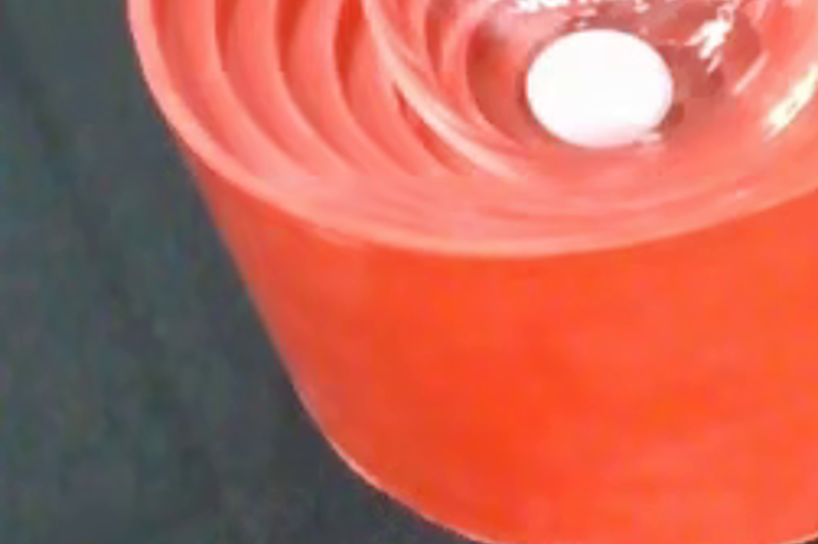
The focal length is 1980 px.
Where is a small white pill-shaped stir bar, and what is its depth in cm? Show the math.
Position in the image: (591, 92)
Edge pixels: (526, 89), (672, 89)
Span in the image = 672 - 526 = 146 px
True span ~ 1.3 cm
Depth = focal length * true span / span in the image = 1980 * 1.3 / 146 = 17.6 cm
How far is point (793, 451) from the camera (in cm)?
18.3
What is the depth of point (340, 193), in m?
0.179
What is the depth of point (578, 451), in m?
0.182
